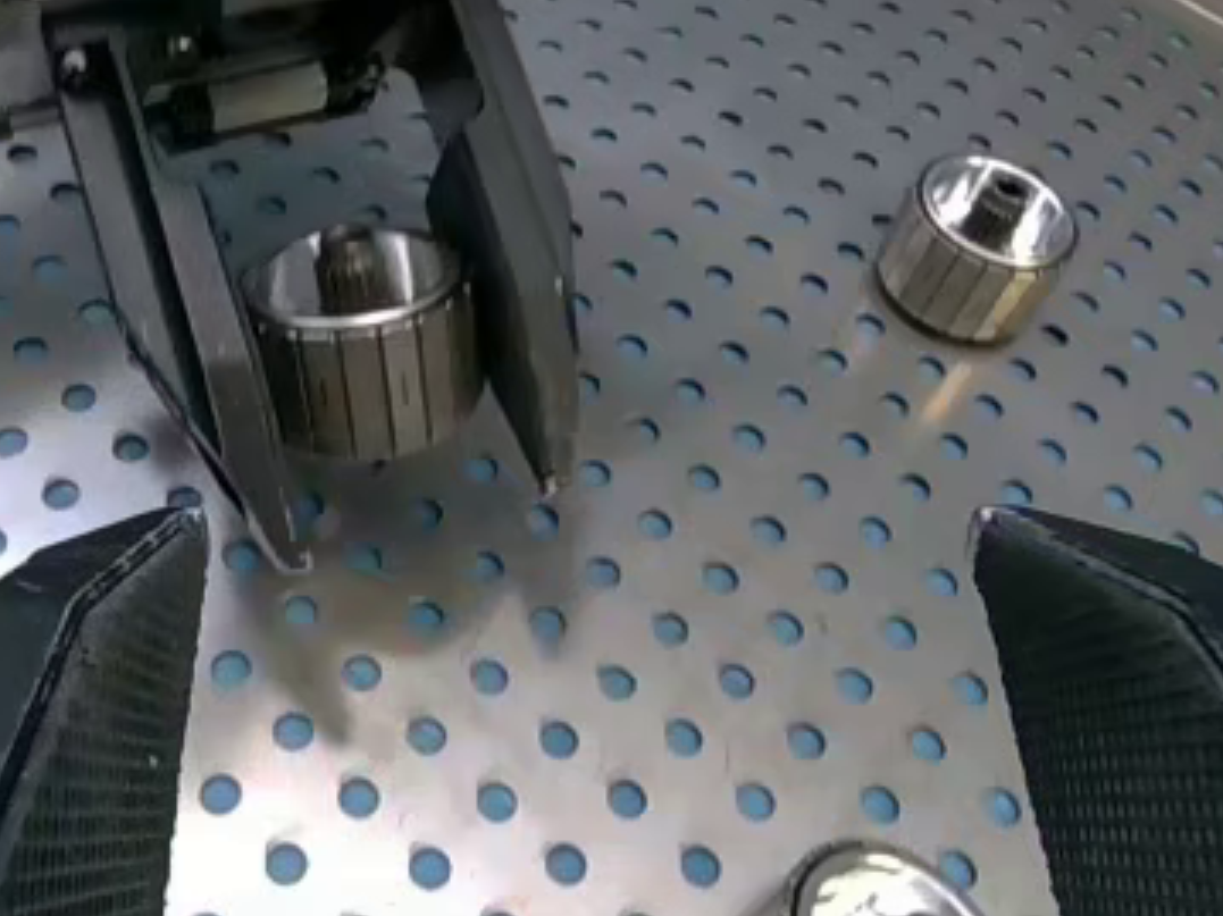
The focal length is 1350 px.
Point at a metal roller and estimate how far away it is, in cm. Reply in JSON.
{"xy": [355, 406], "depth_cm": 20.8}
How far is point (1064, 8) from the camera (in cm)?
36.3
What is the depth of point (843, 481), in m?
0.252
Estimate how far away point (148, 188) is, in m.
0.192
